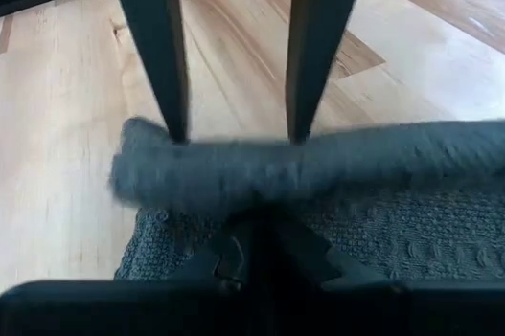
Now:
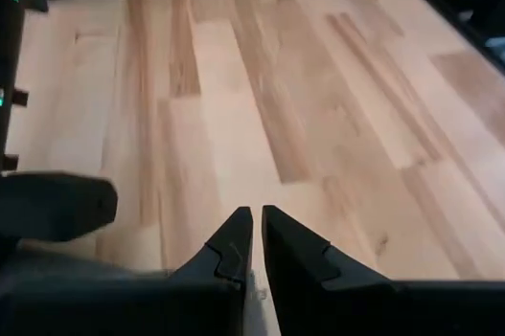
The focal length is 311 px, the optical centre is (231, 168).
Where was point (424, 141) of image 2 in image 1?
out of view
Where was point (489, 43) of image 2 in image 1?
out of view
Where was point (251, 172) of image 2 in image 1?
out of view
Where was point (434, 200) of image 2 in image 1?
out of view
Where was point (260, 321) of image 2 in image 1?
out of view
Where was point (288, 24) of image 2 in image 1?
out of view
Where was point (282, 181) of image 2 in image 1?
out of view
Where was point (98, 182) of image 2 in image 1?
moved
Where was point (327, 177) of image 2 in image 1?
out of view
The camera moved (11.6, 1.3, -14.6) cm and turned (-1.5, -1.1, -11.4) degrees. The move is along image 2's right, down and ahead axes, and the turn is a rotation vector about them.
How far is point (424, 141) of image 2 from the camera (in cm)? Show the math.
In image 1: out of view, so can't triangulate
Depth ≈ 24.3 cm
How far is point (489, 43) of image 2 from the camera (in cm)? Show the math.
In image 1: out of view, so can't triangulate
Depth ≈ 30.8 cm
